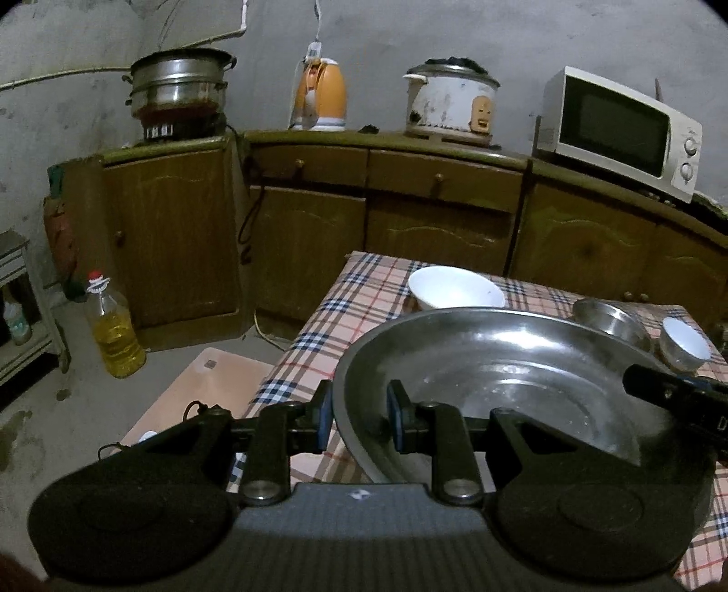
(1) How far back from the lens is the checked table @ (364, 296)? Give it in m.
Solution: The checked table @ (364, 296) sits about 0.563 m away.
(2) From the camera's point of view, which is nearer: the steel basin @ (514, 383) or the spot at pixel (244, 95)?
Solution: Pretty sure it's the steel basin @ (514, 383).
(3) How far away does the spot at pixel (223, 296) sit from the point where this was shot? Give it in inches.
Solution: It's about 42.0 in away.
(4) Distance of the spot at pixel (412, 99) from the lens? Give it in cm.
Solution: I'd estimate 84.5 cm.
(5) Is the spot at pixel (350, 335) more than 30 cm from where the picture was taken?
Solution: Yes.
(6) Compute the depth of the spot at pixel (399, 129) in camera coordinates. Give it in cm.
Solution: The spot at pixel (399, 129) sits about 115.0 cm away.
